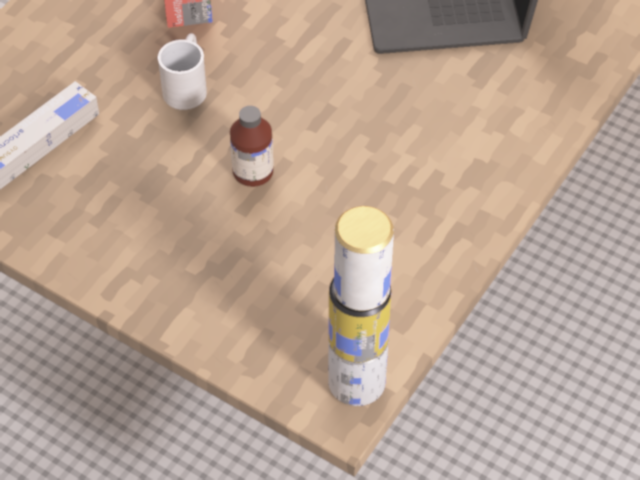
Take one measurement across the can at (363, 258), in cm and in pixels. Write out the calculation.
Physical size ≈ 6.4 cm
Edges: (334, 258), (391, 258)
Size in pixels = 391 − 334 = 57 px
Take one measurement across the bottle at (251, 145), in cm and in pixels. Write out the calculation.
Physical size ≈ 5.7 cm
Edges: (231, 146), (272, 145)
Size in pixels = √((272 − 231)² + (146 − 145)²) = 41 px
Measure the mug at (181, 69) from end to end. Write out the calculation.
Physical size ≈ 9.9 cm
Edges: (178, 40), (187, 108)
Size in pixels = √((187 − 178)² + (108 − 40)²) = 69 px
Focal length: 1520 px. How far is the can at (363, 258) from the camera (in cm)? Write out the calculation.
Depth = focal length × physical size / size in pixels = 1520 × 6.4 / 57 = 170.7 cm
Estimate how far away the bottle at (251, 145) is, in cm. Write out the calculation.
Depth = focal length × physical size / size in pixels = 1520 × 5.7 / 41 = 211.3 cm
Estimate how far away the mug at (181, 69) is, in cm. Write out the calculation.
Depth = focal length × physical size / size in pixels = 1520 × 9.9 / 69 = 218.1 cm
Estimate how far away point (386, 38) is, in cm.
231.7
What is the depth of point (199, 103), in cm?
225.3
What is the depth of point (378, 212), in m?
1.708
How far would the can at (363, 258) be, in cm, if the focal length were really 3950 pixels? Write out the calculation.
Depth = focal length × physical size / size in pixels = 3950 × 6.4 / 57 = 443.5 cm
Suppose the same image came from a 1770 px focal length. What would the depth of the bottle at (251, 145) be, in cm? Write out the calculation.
Depth = focal length × physical size / size in pixels = 1770 × 5.7 / 41 = 246.1 cm
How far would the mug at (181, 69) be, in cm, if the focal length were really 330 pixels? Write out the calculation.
Depth = focal length × physical size / size in pixels = 330 × 9.9 / 69 = 47.3 cm
